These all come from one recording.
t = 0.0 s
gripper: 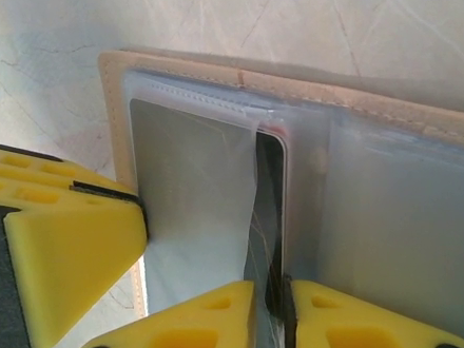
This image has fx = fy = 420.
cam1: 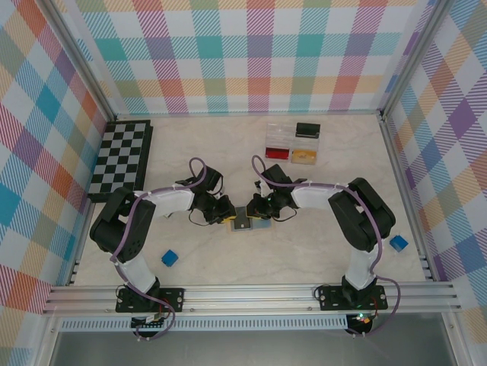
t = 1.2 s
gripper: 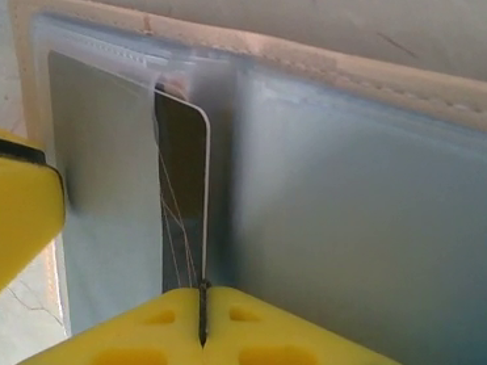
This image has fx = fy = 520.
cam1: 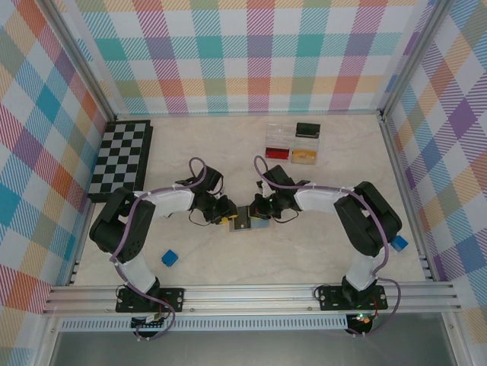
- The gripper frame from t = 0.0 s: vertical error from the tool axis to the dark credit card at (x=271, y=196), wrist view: up 21 mm
